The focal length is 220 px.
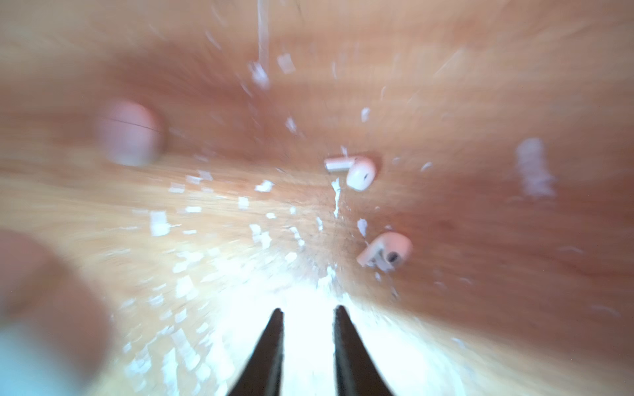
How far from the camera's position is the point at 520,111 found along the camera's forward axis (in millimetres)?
122

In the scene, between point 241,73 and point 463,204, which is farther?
point 241,73

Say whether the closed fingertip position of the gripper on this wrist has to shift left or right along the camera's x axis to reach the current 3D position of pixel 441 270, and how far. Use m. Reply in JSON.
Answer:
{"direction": "right", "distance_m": 0.075}

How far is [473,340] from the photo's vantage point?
120mm

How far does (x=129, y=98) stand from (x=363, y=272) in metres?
0.258

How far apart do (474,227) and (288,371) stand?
143 millimetres

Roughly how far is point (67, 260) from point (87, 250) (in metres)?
0.032

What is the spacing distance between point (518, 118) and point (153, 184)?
26.6 cm

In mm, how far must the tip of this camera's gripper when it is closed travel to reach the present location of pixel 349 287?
53

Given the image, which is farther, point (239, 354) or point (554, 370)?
point (239, 354)

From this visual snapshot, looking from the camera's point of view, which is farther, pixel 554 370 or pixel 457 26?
pixel 457 26

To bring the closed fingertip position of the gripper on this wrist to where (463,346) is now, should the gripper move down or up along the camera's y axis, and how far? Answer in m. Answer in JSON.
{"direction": "down", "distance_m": 0.027}

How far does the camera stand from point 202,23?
193mm

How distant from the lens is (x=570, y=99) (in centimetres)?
11.6

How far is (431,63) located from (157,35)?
0.786ft

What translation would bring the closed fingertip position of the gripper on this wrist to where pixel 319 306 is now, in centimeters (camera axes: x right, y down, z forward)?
(0.6, 1.9, 5.1)

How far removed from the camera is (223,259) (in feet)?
0.558

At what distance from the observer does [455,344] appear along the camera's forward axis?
0.123 metres

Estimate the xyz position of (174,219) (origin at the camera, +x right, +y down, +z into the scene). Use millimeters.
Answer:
(-115, 21, 187)

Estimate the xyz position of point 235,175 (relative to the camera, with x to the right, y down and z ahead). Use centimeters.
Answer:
(-5.8, -1.3, 17.2)

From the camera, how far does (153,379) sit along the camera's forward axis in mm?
182

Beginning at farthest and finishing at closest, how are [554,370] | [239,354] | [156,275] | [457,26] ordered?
[156,275] → [239,354] → [457,26] → [554,370]

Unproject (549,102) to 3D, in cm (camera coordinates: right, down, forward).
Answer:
(12.8, -4.5, 11.8)

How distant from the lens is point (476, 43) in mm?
130

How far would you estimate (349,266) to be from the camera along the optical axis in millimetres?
142

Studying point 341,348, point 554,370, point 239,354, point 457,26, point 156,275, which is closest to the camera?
point 341,348

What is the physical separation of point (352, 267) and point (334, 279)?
1.4 cm
